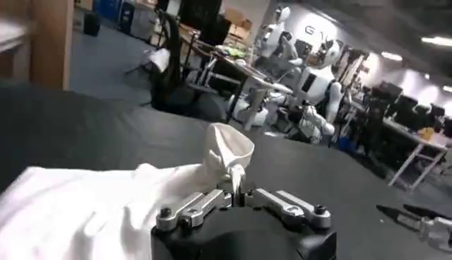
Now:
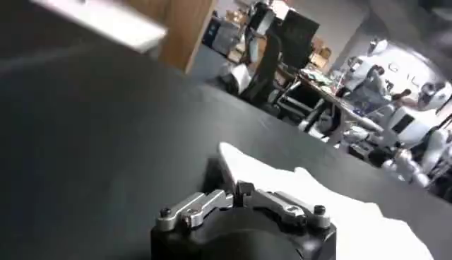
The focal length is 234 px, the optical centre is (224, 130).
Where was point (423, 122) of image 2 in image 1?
[323, 78]
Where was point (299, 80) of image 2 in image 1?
[215, 58]
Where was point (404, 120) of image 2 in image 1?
[309, 79]
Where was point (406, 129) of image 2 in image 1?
[311, 87]
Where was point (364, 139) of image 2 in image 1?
[282, 102]
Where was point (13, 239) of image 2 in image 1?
out of view
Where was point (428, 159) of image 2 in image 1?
[330, 109]
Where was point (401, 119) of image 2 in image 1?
[307, 78]
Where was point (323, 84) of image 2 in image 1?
[238, 57]
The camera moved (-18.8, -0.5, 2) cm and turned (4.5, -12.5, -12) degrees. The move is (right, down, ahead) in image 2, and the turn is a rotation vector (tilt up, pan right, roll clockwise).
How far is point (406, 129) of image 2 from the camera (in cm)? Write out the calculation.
Same point in image 1: (311, 87)
Lens distortion: small
Without the rotation = (311, 87) rotated by (-4.5, 12.5, 12) degrees = (380, 128)
Disparity in x = 380 - 406 = -26 px
Pixels from centre = 380 - 224 = 156 px
Depth = (focal length · move right - pixels from centre · move ahead) / disparity = (234 · (-18.8) - 156 · 2) / (-26) = (-4399.2 - 312) / (-26) = -4711.2 / (-26) = 181.2 cm
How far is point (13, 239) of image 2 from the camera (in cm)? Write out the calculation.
Same point in image 1: out of view, so can't triangulate
Estimated depth ≈ 13.5 cm
